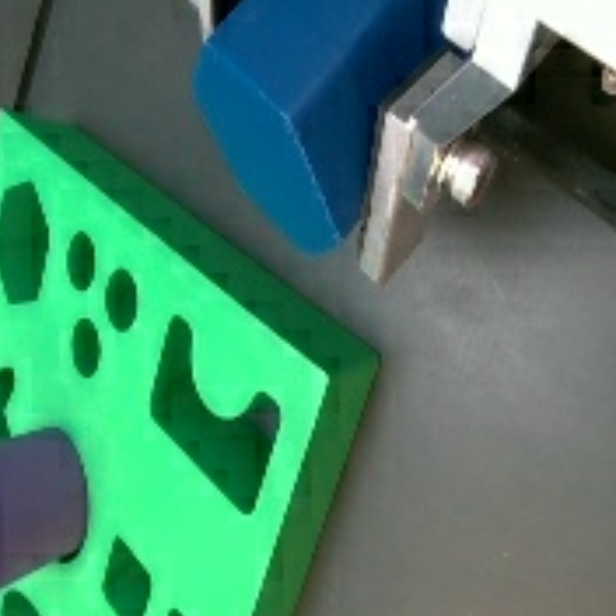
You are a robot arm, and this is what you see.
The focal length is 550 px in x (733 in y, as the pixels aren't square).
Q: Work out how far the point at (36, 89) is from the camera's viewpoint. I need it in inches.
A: Somewhere near 13.8 inches.
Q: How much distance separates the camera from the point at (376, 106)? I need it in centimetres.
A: 12.3 centimetres from the camera.
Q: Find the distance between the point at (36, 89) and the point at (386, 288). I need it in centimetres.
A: I get 26.5 centimetres.
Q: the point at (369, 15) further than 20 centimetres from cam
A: No
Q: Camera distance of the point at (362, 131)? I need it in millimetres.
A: Around 122 millimetres.
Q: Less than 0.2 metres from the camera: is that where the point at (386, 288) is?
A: No
